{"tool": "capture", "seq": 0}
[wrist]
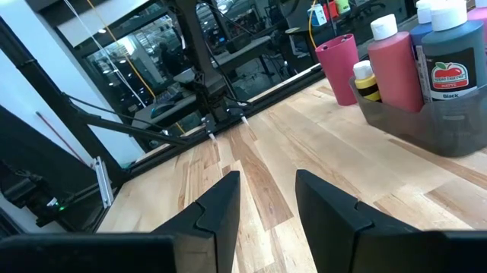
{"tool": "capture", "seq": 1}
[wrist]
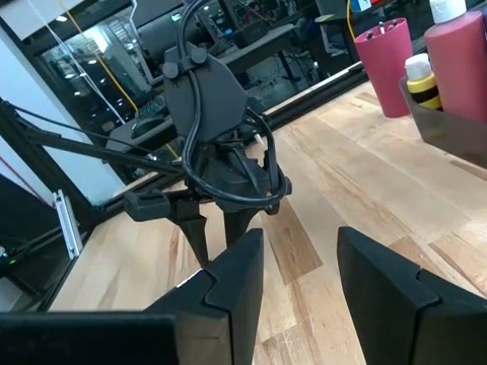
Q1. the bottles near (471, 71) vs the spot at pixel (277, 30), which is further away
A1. It's the spot at pixel (277, 30).

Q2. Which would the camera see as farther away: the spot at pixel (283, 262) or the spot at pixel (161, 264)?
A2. That's the spot at pixel (161, 264).

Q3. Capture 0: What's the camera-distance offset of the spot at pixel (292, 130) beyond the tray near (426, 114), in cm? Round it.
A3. By about 26 centimeters.

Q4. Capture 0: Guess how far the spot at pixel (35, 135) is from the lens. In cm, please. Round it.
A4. Somewhere near 294 centimeters.

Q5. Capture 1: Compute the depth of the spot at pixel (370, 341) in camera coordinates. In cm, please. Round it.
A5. It's roughly 8 centimeters from the lens.

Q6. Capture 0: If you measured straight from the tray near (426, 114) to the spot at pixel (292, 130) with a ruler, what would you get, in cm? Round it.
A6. That's roughly 28 centimeters.

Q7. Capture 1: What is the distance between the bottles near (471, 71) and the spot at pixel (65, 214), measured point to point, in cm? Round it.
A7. I get 75 centimeters.

